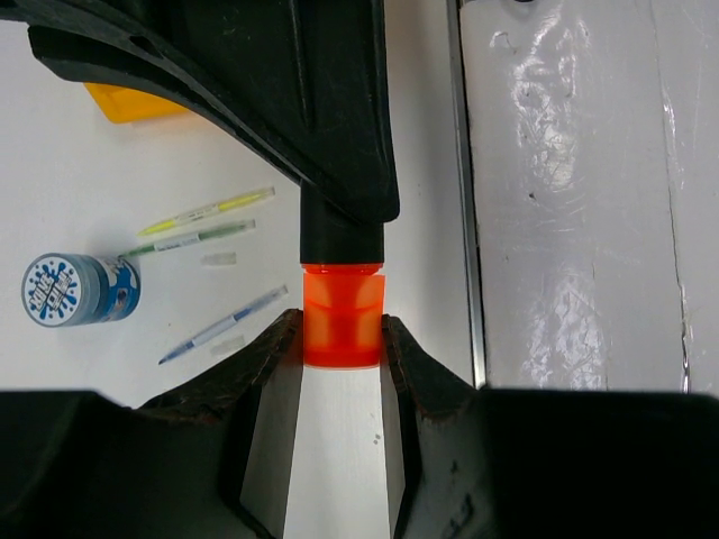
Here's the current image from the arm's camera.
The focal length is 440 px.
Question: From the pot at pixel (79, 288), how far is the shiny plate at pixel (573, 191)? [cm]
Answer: 41.1

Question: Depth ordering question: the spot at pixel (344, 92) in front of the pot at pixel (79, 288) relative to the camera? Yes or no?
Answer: yes

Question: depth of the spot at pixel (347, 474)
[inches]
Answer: 15.1

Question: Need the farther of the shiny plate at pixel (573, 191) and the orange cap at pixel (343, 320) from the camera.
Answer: shiny plate

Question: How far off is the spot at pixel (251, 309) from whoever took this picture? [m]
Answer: 0.405

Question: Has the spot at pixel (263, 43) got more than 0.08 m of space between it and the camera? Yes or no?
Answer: yes

